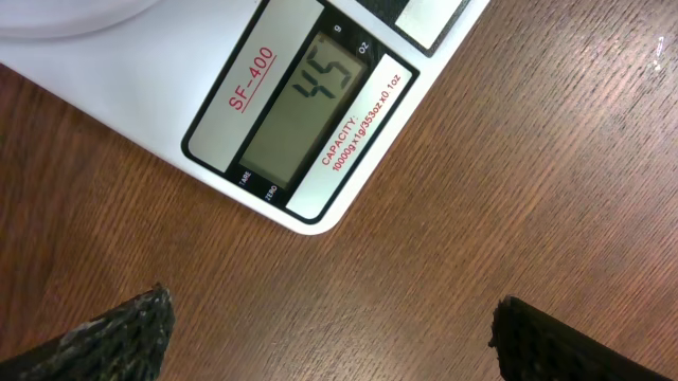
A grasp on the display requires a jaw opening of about 20 millimetres.
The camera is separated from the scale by 115 millimetres.
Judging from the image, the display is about 51 millimetres long.
